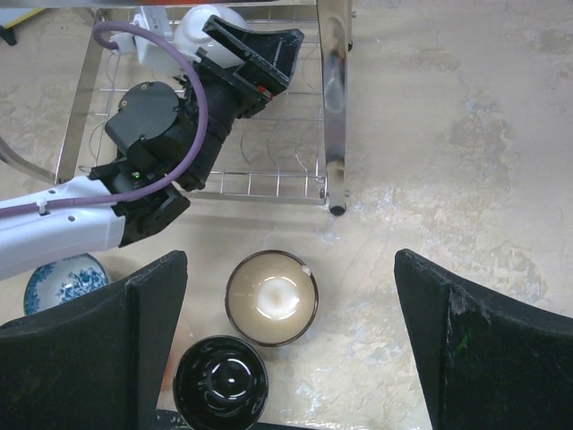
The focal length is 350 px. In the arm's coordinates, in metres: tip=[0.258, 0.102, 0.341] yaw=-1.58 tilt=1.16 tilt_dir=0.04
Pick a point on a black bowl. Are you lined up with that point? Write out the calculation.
Black bowl: pixel (221, 380)
Going straight down, the gripper lands at: (321, 296)
Gap right in the picture ≈ -0.128 m
Gap up in the picture ≈ -0.104 m
Picture right, in the arm's axes = (cos(yaw), sin(yaw)) = (cos(-1.58), sin(-1.58)) = (-0.009, -1.000)
Picture up, in the arm's axes = (-sin(yaw), cos(yaw)) = (1.000, -0.009)
Move = gap right · picture right + gap up · picture up = -0.128 · (-0.009, -1.000) + (-0.104) · (1.000, -0.009) = (-0.103, 0.129) m
Target = tip + move = (0.258, 0.102) + (-0.103, 0.129) = (0.155, 0.231) m
Length of the move = √((-0.103)² + 0.129²) = 0.165 m
Lined up (within 0.02 m)? 0.165 ≥ 0.02, so no
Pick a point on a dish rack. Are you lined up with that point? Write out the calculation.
Dish rack: pixel (281, 156)
Going straight down, the gripper lands at: (321, 296)
Gap right in the picture ≈ -0.054 m
Gap up in the picture ≈ 0.202 m
Picture right, in the arm's axes = (cos(yaw), sin(yaw)) = (cos(-1.58), sin(-1.58)) = (-0.009, -1.000)
Picture up, in the arm's axes = (-sin(yaw), cos(yaw)) = (1.000, -0.009)
Move = gap right · picture right + gap up · picture up = -0.054 · (-0.009, -1.000) + 0.202 · (1.000, -0.009) = (0.202, 0.052) m
Target = tip + move = (0.258, 0.102) + (0.202, 0.052) = (0.460, 0.154) m
Length of the move = √(0.202² + 0.052²) = 0.209 m
Lined up (within 0.02 m)? 0.209 ≥ 0.02, so no
